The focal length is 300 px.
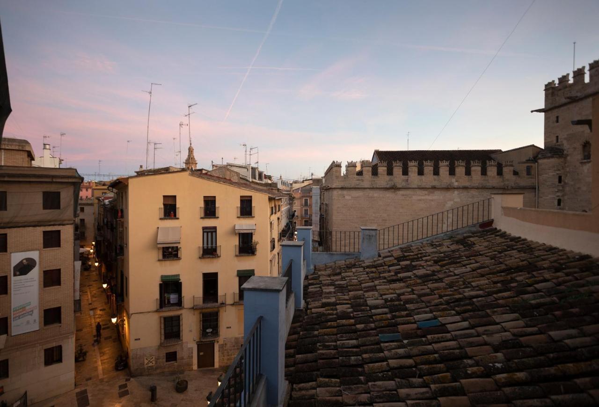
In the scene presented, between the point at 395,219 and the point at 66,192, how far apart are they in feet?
53.1

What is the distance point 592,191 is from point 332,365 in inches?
174

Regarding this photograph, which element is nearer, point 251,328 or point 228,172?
point 251,328

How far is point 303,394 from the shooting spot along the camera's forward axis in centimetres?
337

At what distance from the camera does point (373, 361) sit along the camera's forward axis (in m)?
3.68

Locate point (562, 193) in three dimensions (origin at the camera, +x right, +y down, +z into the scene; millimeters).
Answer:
(14304, -521, 16359)

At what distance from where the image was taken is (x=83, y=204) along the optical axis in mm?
41500

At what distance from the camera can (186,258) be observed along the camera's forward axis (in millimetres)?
15562

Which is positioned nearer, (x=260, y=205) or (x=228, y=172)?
(x=260, y=205)

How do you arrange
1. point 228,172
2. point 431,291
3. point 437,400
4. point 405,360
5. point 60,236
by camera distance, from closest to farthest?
point 437,400
point 405,360
point 431,291
point 60,236
point 228,172

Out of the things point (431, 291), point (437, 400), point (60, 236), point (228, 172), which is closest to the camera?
point (437, 400)

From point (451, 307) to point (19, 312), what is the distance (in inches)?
637

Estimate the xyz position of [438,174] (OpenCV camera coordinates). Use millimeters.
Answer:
(7840, -1621, 16953)

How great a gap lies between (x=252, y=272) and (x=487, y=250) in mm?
12557

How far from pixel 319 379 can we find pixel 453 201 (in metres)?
15.0

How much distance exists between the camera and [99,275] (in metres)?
31.8

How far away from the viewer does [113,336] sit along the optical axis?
19297mm

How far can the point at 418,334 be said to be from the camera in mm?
3990

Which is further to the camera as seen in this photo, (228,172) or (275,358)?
(228,172)

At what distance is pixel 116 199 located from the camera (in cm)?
2128

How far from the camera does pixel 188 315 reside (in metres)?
15.6

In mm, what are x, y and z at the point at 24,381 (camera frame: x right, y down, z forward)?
(-11422, 7378, 12508)

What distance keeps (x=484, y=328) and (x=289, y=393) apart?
8.02 ft
